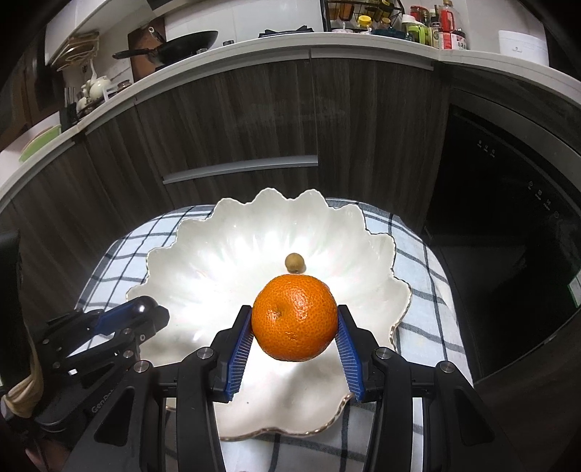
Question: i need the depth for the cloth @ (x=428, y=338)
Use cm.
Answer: 19.0 cm

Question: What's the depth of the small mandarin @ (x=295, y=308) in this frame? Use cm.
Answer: 9.8 cm

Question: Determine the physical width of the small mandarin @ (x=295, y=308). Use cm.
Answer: 4.1 cm

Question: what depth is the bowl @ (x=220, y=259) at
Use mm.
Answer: 291 mm

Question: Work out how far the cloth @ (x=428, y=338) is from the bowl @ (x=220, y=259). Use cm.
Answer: 27.1 cm

